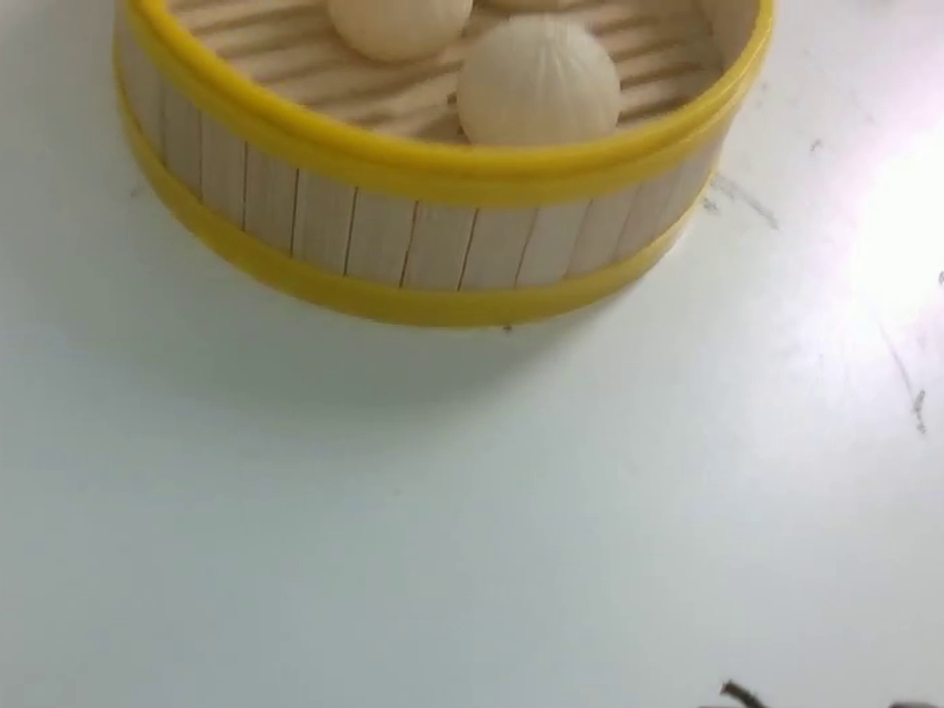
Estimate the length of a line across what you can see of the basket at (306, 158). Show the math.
Actual size ~ 19.2 cm
Edges: (139, 162), (715, 162)
Size in pixels = 715 - 139 = 576 px
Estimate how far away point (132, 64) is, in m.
0.387
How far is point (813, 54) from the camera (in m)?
0.495
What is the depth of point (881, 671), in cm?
34.2
